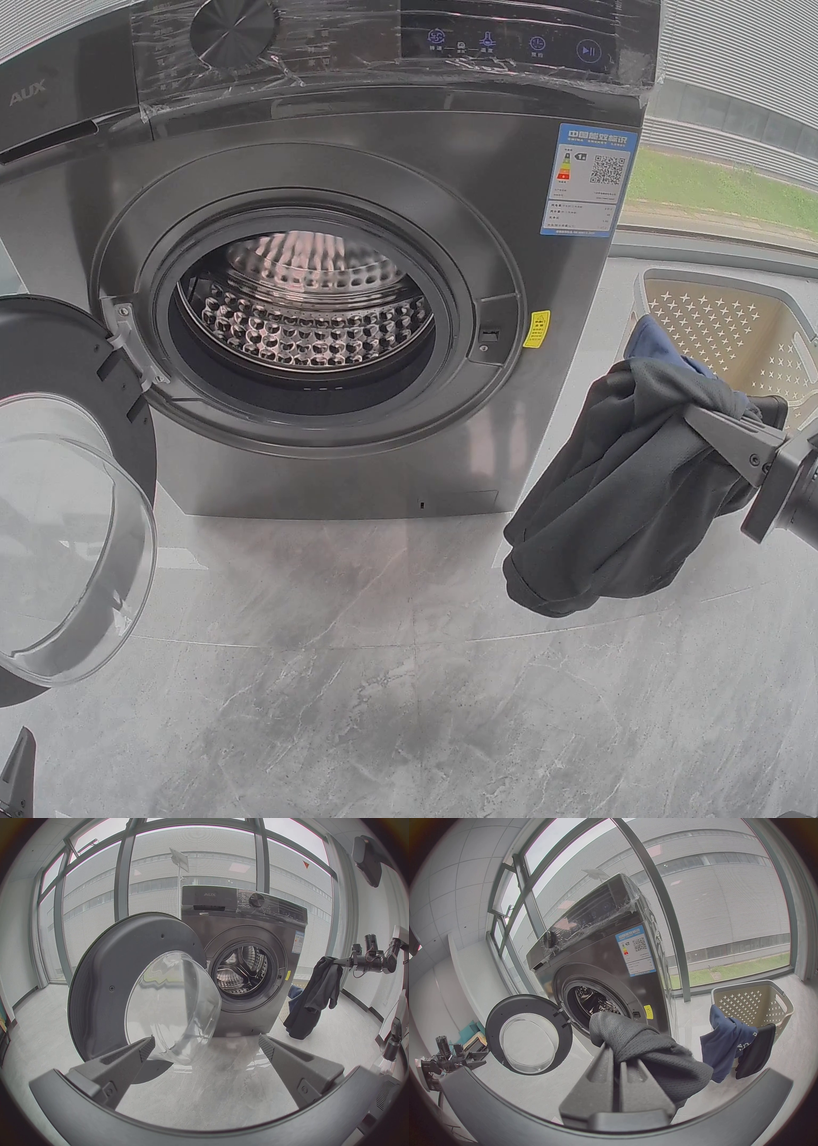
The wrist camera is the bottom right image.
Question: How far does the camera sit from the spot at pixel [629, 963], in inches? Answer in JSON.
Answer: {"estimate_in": 10.4}

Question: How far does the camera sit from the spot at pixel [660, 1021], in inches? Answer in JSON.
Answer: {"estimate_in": 12.2}

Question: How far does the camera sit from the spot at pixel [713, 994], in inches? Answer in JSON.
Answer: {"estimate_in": 15.8}

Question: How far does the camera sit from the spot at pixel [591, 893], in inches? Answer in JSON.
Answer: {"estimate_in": 8.5}

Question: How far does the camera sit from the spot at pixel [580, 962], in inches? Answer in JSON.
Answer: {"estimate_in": 13.0}

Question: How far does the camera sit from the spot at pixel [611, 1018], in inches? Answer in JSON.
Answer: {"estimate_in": 4.0}

